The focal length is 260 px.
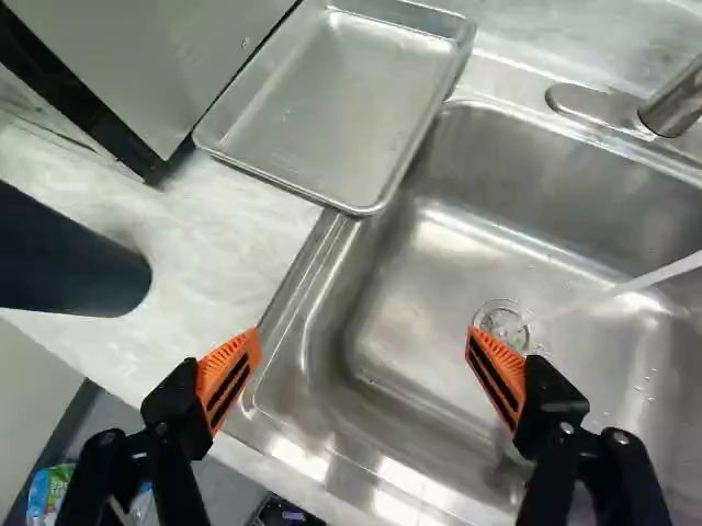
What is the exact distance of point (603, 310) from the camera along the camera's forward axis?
0.41m

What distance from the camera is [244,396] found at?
0.23 m

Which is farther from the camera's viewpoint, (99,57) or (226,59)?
(226,59)

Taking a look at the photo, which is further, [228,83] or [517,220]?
[517,220]

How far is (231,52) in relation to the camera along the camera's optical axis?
0.874ft

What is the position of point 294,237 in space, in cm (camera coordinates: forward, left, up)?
(26.5, 6.7, 3.7)

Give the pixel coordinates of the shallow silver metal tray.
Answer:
(340, 105)

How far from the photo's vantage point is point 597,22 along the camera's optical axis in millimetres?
282

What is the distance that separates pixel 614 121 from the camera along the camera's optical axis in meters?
0.29

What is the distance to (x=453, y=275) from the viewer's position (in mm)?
446

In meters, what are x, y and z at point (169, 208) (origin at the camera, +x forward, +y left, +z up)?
(0.276, 0.204, 0.070)

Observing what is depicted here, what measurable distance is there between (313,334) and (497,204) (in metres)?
0.36

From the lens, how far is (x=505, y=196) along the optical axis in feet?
1.30

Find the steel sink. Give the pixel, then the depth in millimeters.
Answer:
[429, 330], 434 millimeters

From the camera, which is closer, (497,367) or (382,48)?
(497,367)

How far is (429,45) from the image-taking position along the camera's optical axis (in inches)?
12.75

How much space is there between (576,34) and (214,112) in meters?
0.44

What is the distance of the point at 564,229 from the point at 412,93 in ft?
1.01

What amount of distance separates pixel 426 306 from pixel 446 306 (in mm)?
35
